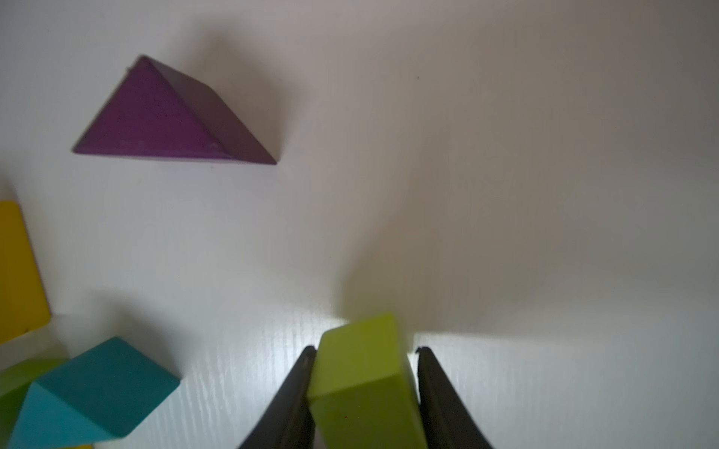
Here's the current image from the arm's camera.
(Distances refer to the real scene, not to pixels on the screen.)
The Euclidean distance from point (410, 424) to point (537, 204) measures 9 centimetres.
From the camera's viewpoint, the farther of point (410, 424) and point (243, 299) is point (243, 299).
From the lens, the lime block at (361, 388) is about 7 centimetres away.
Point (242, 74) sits 10 centimetres from the camera.
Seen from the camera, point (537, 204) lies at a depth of 10 centimetres.
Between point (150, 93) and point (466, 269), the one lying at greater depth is point (466, 269).
